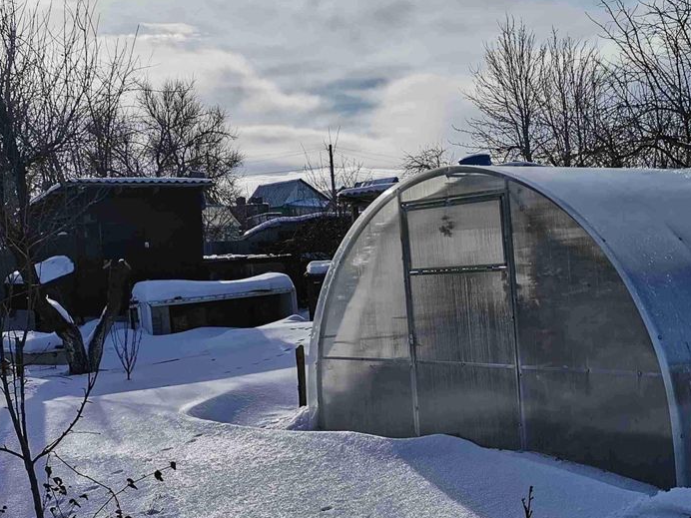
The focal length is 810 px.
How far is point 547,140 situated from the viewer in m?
23.0

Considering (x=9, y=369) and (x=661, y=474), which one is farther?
(x=9, y=369)

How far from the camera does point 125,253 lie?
20.9 metres

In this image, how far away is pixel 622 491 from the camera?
533 centimetres

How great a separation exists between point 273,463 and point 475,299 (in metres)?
2.20

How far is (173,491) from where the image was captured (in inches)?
249

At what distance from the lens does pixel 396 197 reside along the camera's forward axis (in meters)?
7.61

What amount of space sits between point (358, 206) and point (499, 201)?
51.2ft

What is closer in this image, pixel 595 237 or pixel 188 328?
pixel 595 237

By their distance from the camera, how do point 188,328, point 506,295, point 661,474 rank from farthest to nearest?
point 188,328, point 506,295, point 661,474

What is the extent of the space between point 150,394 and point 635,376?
6663 mm

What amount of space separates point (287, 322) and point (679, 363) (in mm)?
12613

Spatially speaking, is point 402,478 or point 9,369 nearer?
point 402,478

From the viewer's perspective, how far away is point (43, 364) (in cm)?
1567

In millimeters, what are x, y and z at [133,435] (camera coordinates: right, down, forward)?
(-2146, 1791, 8284)

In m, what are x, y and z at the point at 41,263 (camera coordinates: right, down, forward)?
(-7.21, 0.12, 19.59)

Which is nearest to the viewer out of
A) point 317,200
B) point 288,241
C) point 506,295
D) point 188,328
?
point 506,295

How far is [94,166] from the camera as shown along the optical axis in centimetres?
2420

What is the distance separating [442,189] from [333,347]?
6.89 feet

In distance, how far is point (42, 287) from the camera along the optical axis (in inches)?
500

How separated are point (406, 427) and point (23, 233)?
4.34 meters

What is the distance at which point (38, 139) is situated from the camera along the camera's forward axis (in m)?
12.6

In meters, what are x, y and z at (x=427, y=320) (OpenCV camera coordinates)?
(0.76, 0.57, 7.42)
